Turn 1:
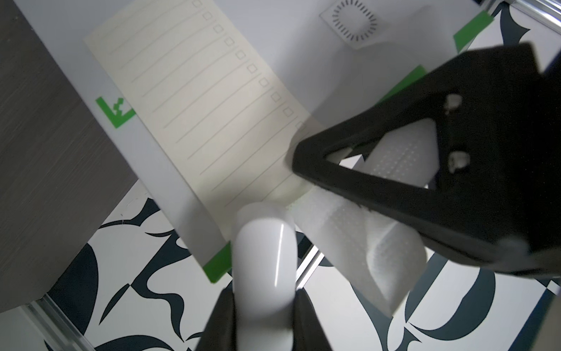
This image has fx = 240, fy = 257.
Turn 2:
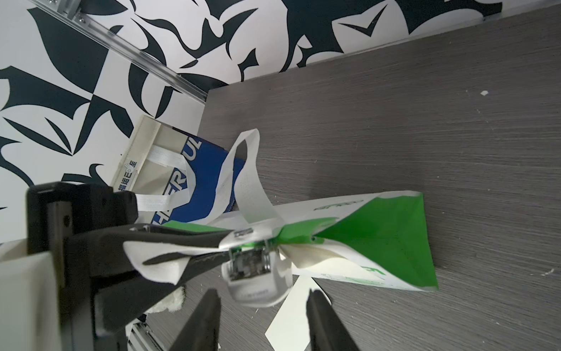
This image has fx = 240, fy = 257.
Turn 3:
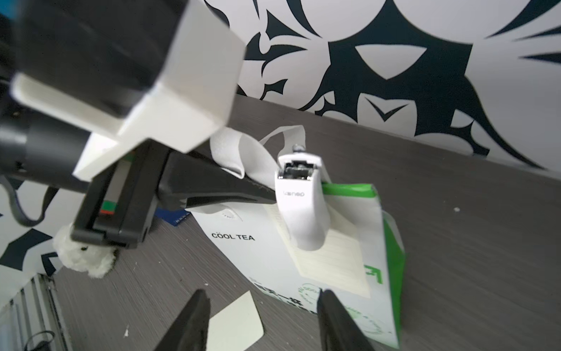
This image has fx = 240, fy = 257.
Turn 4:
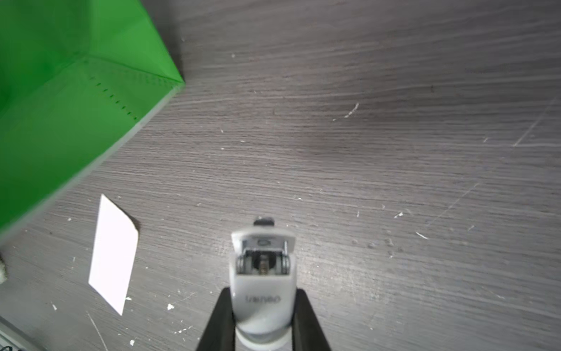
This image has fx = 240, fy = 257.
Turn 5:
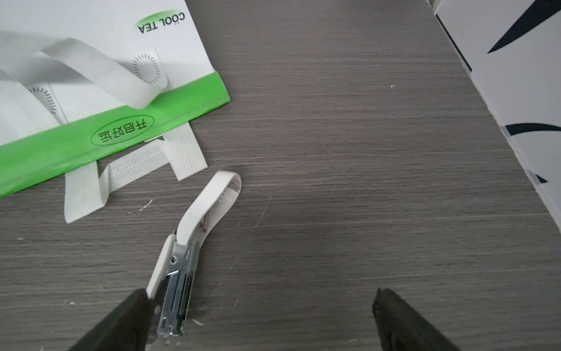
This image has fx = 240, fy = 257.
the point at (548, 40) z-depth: 25.4 cm.
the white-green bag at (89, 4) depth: 19.3 cm.
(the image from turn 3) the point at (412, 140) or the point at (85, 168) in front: The point at (85, 168).
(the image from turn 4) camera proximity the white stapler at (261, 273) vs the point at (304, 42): The white stapler at (261, 273).
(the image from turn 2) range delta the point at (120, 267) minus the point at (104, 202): -3.3 cm.
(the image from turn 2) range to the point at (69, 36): 54.9 cm.
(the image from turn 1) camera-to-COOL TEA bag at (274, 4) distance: 13.1 cm.
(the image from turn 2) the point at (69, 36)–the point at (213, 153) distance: 47.5 cm.
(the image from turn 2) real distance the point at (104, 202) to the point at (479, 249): 38.9 cm.
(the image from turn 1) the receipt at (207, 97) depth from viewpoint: 11.9 cm.
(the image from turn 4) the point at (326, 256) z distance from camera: 19.1 cm.
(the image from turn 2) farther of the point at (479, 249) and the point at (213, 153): The point at (213, 153).
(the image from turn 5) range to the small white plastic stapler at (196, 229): 16.7 cm.
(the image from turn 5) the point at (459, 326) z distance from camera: 16.6 cm.
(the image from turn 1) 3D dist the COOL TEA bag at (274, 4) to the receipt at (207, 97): 6.4 cm.
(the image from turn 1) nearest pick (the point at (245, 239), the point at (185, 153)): The point at (245, 239).
